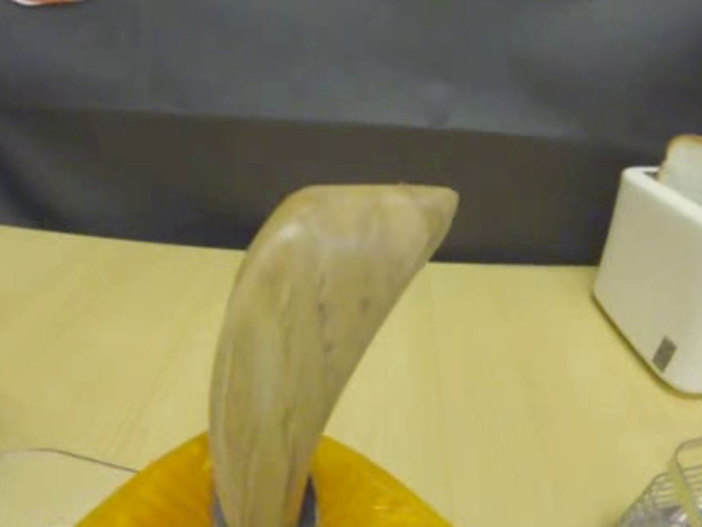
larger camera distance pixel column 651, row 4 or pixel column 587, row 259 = Pixel column 587, row 259
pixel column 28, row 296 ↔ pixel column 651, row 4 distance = 29.6 inches
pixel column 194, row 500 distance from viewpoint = 4.1 inches
